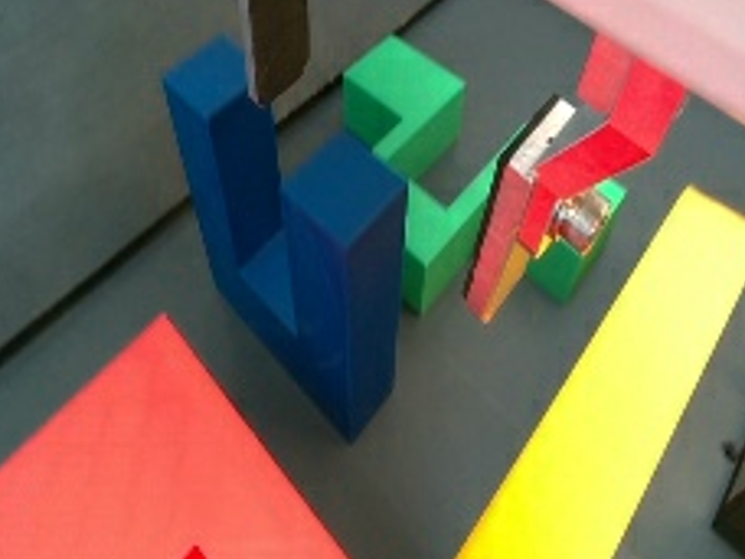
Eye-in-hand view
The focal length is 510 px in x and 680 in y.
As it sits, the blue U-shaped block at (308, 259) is 10.0 cm tall.
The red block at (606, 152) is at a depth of 9.5 cm.
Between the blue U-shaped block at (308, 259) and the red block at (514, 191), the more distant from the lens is the blue U-shaped block.
